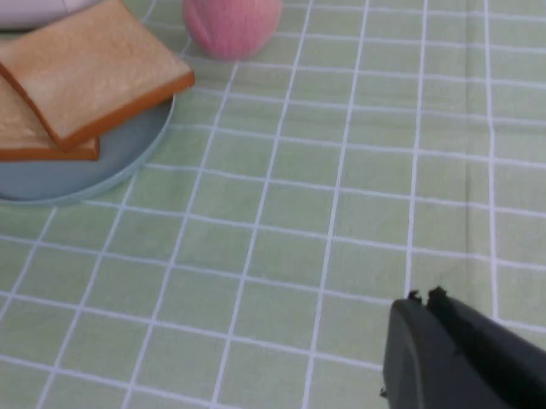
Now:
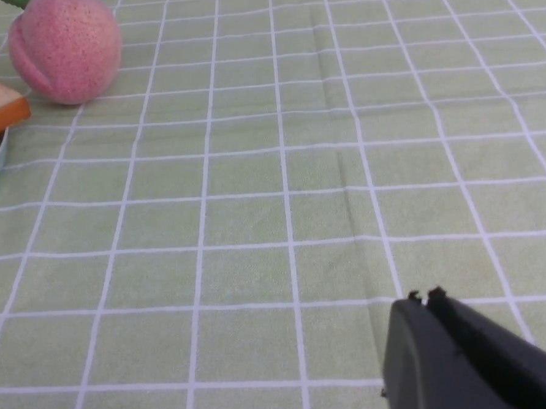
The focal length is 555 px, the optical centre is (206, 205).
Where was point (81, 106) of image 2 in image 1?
[233, 68]
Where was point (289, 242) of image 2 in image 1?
[408, 247]
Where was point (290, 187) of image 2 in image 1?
[417, 193]
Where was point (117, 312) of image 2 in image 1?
[257, 281]
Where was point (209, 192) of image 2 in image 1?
[343, 184]
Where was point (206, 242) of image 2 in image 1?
[335, 232]
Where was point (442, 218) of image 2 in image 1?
out of view
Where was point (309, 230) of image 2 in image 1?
[427, 239]
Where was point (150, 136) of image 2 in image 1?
[294, 115]
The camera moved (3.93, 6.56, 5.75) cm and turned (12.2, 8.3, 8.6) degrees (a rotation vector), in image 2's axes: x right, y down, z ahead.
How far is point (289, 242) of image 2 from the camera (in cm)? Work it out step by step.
Same point in image 1: (408, 247)
Lens distortion: small
Without the rotation = (408, 247) rotated by (-12.2, -8.3, -8.6) degrees = (339, 340)
Disparity in y = 340 - 242 = 98 px
Pixels from centre = 340 - 205 = 135 px
Depth = (focal length * move down - pixels from centre * move ahead) / disparity = (555 * 6.56 - 135 * 5.75) / 98 = (3640.8 - 776.25) / 98 = 2864.55 / 98 = 29.2 cm
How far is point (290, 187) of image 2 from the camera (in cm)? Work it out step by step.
Same point in image 1: (417, 193)
Lens distortion: small
Without the rotation = (417, 193) rotated by (-12.2, -8.3, -8.6) degrees = (336, 285)
Disparity in y = 285 - 187 = 98 px
Pixels from centre = 285 - 205 = 80 px
Depth = (focal length * move down - pixels from centre * move ahead) / disparity = (555 * 6.56 - 80 * 5.75) / 98 = (3640.8 - 460) / 98 = 3180.8 / 98 = 32.5 cm
